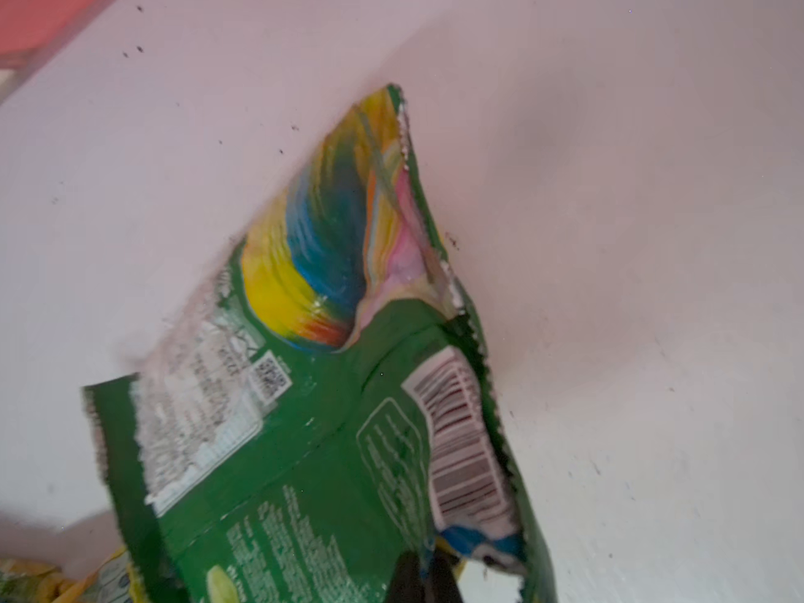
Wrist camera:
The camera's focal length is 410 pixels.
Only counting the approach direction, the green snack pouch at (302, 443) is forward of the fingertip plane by 4.0 centimetres.
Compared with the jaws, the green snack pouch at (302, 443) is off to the left.
